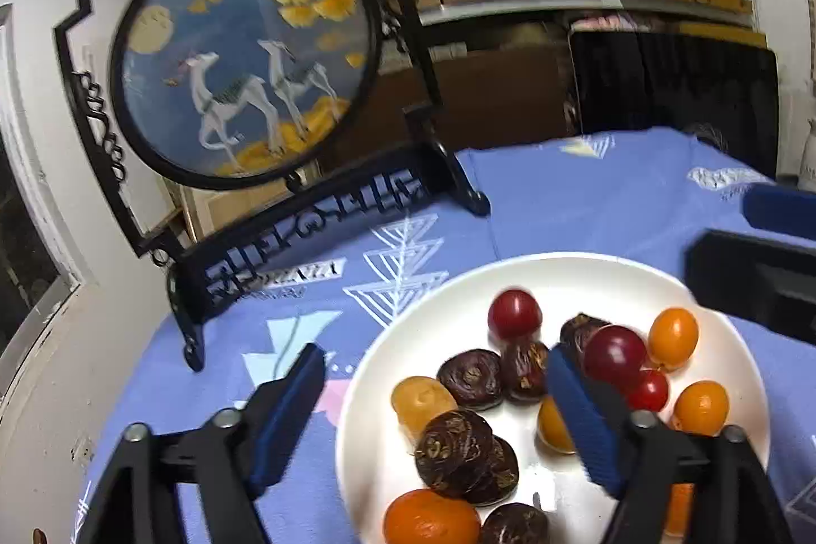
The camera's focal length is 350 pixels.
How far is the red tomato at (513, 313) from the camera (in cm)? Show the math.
Physical span ≈ 3.5 cm
Edges: (488, 320), (539, 306)
Span in the image = √((539 − 488)² + (320 − 306)²) = 53 px
Distance = focal length × physical span ÷ span in the image = 350 × 3.5 ÷ 53 = 23.1 cm
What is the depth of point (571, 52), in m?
0.84
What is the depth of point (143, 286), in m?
0.95
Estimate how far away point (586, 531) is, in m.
0.12
